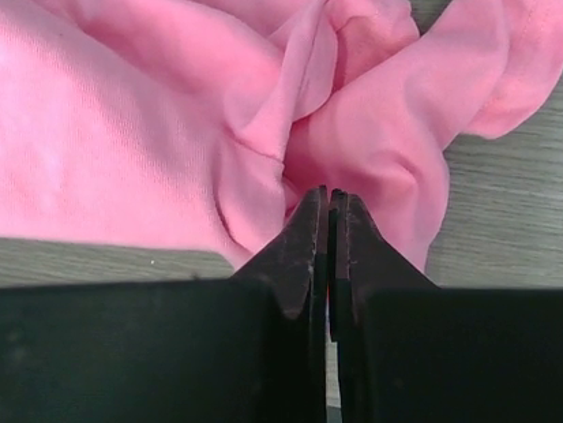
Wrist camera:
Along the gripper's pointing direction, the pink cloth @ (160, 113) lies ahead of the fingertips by 2.9 cm.
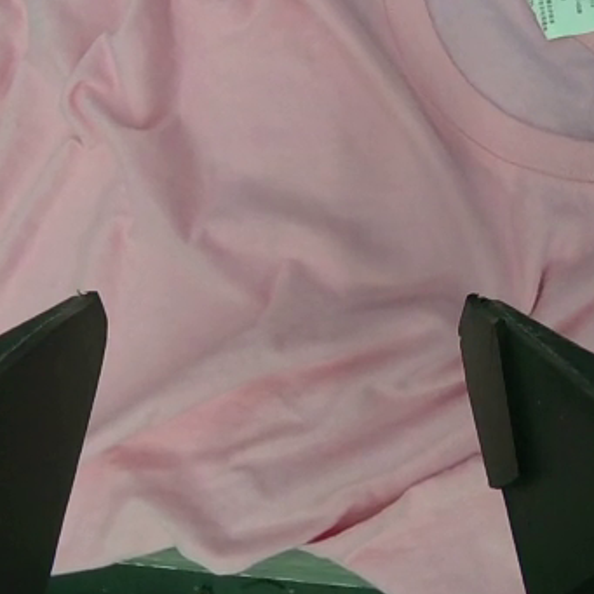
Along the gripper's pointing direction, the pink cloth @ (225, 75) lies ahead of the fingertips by 20.0 cm.
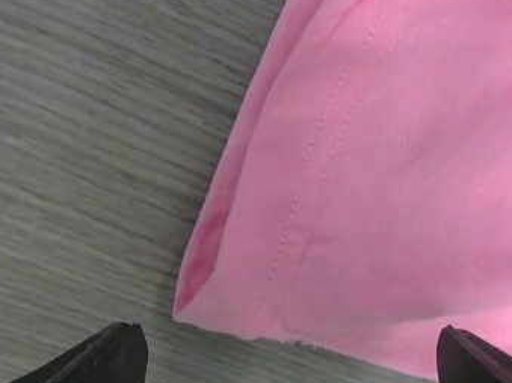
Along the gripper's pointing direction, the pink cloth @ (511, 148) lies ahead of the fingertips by 4.7 cm.
